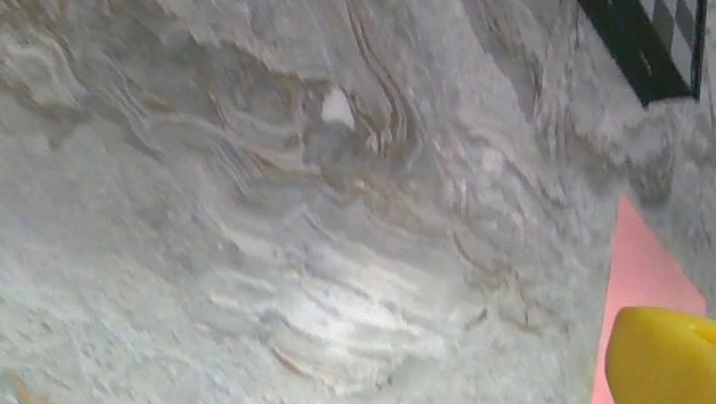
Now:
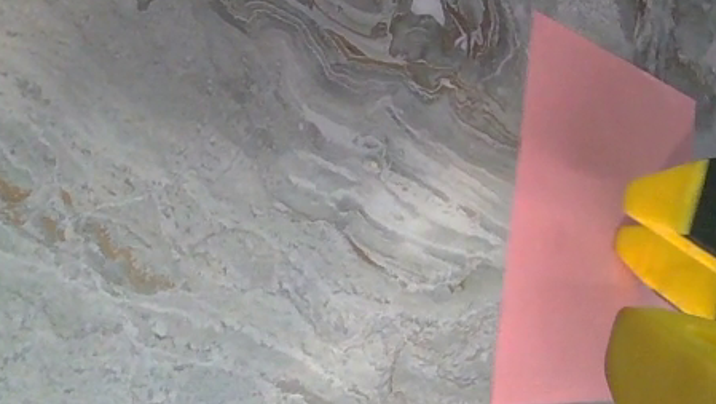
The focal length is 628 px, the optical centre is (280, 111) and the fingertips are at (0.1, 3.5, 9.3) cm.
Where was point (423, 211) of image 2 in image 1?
[345, 312]
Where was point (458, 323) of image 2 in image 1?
out of view
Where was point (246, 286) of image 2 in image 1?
out of view
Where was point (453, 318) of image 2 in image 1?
out of view
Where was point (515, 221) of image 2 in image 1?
[436, 309]
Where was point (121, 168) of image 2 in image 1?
[38, 312]
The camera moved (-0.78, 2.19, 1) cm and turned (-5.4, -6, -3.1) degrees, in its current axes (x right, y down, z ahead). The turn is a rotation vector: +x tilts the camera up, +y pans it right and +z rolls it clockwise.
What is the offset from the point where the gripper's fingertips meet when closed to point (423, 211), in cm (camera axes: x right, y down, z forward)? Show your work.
In image 1: (345, 312)
Lens distortion: small
Corrected for the turn = (345, 312) rotated by (5.4, 6, 3.1) degrees = (401, 256)
Disparity in y = 256 − 211 = 45 px
Pixels from centre = 256 − 111 = 145 px
Depth = (focal length × move down − pixels from centre × move ahead) ÷ disparity = (628 × 2.19 − 145 × 1) ÷ 45 = (1375.32 − 145) ÷ 45 = 1230.32 ÷ 45 = 27.3 cm
Right of the camera = (x − centre x) × depth ÷ focal length = (423 − 280) × 27.3 ÷ 628 = 6.2 cm
Down from the camera = (y − centre y) × depth ÷ focal length = (211 − 111) × 27.3 ÷ 628 = 4.3 cm
Offset = (right, down, depth) − fingertips = (6.2, 4.3, 27.3) − (0.1, 3.5, 9.3) = (6.1, 0.8, 18.0) cm
If I closed now, would that point be between the fingertips? no
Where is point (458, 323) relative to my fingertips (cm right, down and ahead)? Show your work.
In image 1: out of view, so can't triangulate
Depth ≈ 28.1 cm
Right of the camera = (x − centre x) × depth ÷ focal length = (458 − 280) × 28.1 ÷ 628 = 8.0 cm
Down from the camera = (y − centre y) × depth ÷ focal length = (323 − 111) × 28.1 ÷ 628 = 9.5 cm
Offset = (right, down, depth) − fingertips = (8.0, 9.5, 28.1) − (0.1, 3.5, 9.3) = (7.9, 6.0, 18.8) cm
If I closed now, would that point be between the fingertips? no
